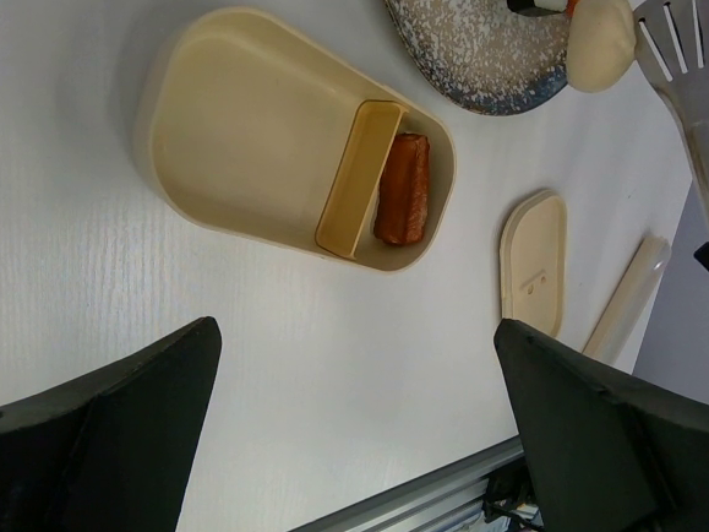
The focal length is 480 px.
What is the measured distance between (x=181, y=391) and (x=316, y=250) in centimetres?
17.4

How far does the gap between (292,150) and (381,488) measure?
1.041 feet

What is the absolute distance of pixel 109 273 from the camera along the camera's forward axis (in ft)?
0.808

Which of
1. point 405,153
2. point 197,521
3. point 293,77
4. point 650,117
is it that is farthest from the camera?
point 650,117

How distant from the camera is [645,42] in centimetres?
28.0

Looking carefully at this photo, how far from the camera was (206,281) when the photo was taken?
27.8 centimetres

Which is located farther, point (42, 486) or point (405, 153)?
point (405, 153)

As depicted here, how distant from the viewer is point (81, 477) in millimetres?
75

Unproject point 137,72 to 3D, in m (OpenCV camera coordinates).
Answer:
(-0.103, -0.091, 0.227)

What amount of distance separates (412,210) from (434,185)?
2.4 centimetres

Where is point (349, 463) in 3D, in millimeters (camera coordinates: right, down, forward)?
(-4, 165, 398)

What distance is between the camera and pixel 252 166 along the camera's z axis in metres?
0.270

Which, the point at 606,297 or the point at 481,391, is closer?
the point at 481,391

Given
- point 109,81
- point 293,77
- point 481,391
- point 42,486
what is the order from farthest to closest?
point 481,391
point 293,77
point 109,81
point 42,486

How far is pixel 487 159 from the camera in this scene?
0.389 meters

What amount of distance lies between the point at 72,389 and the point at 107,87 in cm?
18.1

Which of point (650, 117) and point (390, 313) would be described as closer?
point (390, 313)

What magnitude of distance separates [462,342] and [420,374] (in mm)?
54

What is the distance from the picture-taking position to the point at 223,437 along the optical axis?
0.316m

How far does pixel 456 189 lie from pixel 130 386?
32.2 centimetres

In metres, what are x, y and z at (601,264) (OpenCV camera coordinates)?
(0.297, -0.002, 0.563)

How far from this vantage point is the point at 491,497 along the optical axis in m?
0.549

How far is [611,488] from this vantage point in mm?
81
